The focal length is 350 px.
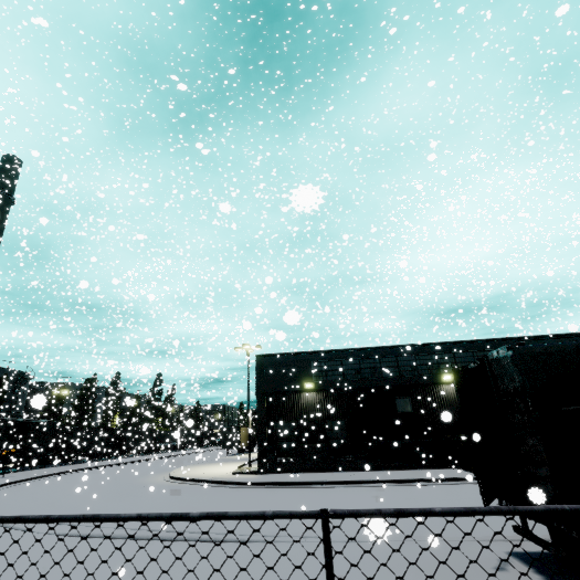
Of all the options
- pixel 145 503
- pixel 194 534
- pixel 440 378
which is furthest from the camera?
pixel 440 378

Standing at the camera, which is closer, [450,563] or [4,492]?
[450,563]

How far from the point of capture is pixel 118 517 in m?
1.97

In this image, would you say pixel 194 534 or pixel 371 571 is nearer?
pixel 371 571

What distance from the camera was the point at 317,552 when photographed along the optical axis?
7.72 metres

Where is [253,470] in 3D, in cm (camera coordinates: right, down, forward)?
(-257, 1254, 2439)

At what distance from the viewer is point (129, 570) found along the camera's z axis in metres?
6.88

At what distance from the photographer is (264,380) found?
25.7 meters

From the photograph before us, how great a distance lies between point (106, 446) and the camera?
164 feet

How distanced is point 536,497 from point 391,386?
22332 mm

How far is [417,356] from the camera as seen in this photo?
25.9 m

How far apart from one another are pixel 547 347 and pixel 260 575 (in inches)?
256

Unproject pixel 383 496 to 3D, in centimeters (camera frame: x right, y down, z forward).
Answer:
(402, 906, 1578)

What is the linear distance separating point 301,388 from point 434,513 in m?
24.4

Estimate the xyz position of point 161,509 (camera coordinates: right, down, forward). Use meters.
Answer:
(-5.26, 9.07, 14.25)

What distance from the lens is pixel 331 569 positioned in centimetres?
182

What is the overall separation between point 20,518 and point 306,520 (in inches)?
464

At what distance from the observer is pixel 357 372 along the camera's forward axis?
2576 cm

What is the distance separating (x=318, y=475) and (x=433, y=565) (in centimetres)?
1615

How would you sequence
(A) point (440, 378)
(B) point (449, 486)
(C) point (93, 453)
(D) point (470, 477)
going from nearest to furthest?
(D) point (470, 477) < (B) point (449, 486) < (A) point (440, 378) < (C) point (93, 453)

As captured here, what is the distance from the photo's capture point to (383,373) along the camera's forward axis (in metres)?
25.6

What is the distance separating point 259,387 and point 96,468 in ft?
78.7

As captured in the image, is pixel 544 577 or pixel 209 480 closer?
pixel 544 577
